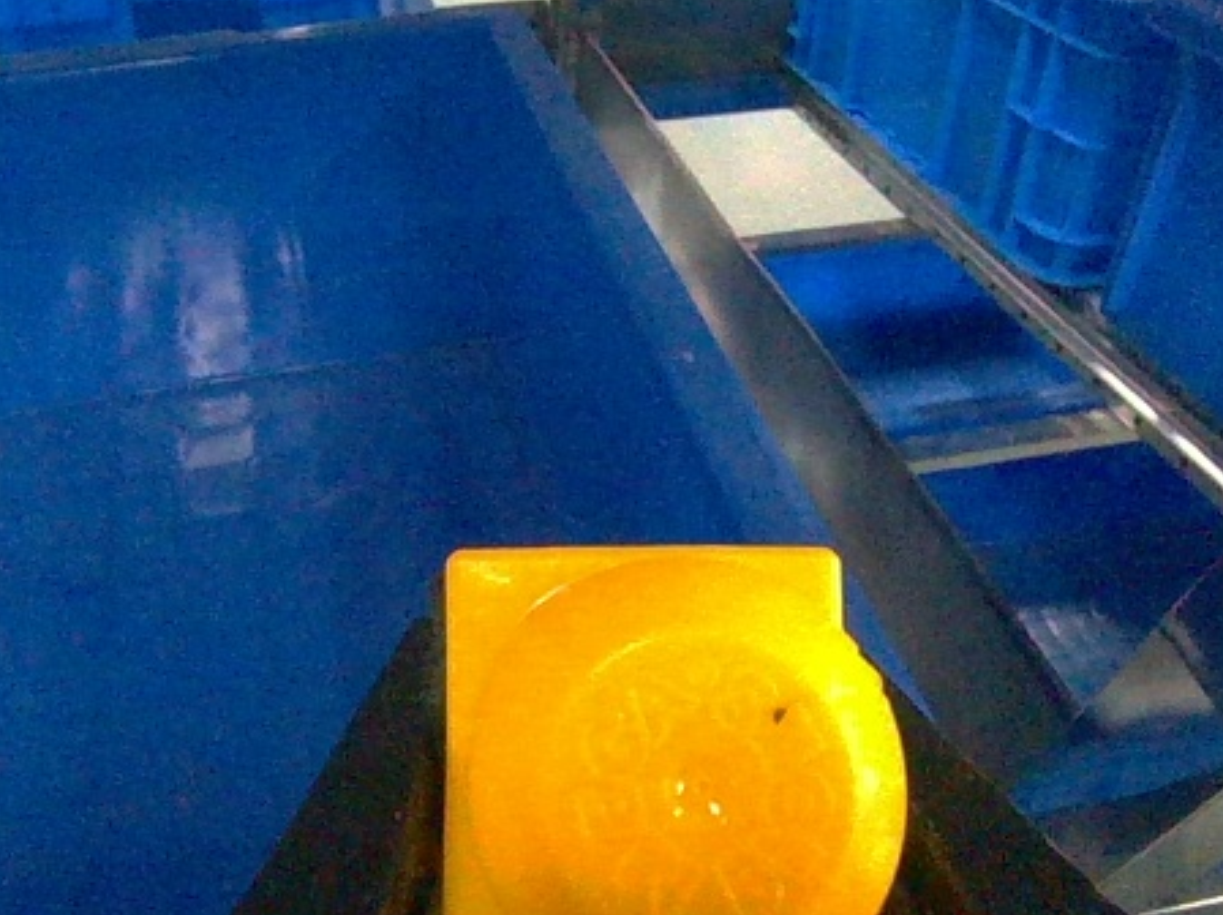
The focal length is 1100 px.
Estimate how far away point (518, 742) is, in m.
0.07
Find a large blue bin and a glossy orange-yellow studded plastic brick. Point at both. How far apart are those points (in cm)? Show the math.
Large blue bin: at (77, 407), depth ~ 53.7 cm
Glossy orange-yellow studded plastic brick: at (676, 761), depth ~ 6.5 cm
Gap in the image plane ~ 23.1 cm
Depth gap = 53.7 - 6.5 = 47.2 cm
Total distance = sqrt(gap in the image plane**2 + depth gap**2) = sqrt(23.1**2 + 47.2**2) = 52.5 cm
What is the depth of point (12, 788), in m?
0.39
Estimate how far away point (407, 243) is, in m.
0.52
